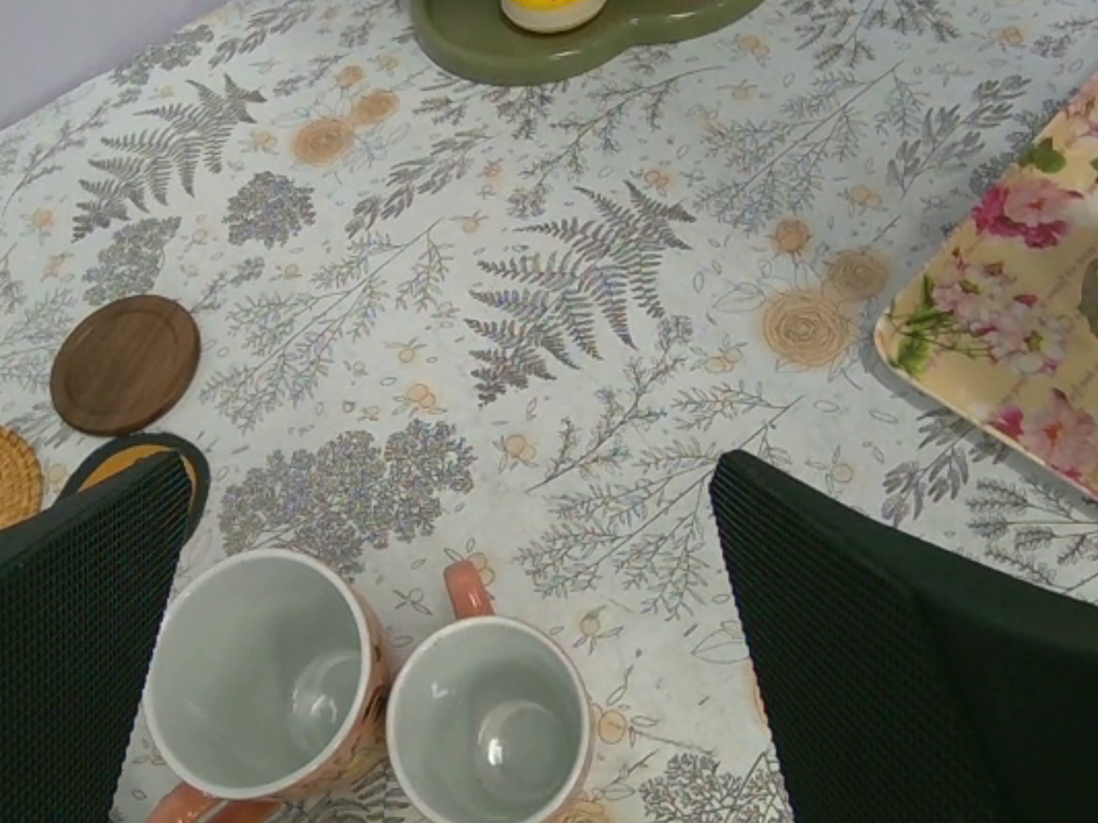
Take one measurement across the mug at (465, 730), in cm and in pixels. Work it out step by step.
True size ~ 6.8 cm
Edges: (407, 792), (552, 640)
Size in the image = sqrt((552 - 407)**2 + (792 - 640)**2) = 210 px
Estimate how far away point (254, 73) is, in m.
0.61
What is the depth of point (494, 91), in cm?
55.9
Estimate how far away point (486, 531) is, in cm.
41.5
